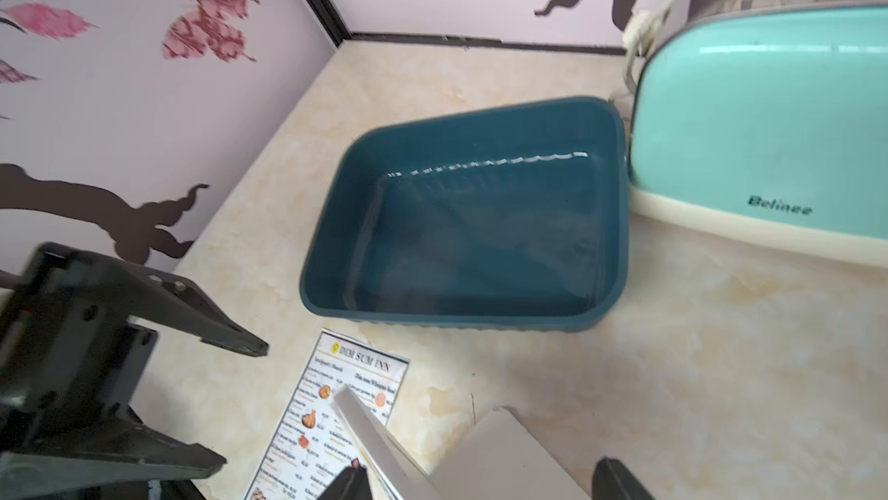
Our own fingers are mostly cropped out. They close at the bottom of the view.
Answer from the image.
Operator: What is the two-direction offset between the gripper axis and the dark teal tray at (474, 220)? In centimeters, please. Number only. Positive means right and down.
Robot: -1.3, 6.0
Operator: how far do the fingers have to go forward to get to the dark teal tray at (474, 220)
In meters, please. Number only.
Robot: 0.390
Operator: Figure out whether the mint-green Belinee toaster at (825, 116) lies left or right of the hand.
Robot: right
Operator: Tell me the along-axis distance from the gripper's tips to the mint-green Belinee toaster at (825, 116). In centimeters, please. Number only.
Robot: 19.4
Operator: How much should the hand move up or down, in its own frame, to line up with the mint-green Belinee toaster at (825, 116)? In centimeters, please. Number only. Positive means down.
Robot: -7.0
